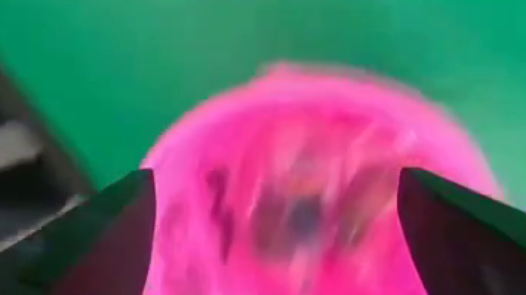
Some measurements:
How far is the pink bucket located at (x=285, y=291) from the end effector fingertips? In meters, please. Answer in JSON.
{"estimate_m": 0.151}
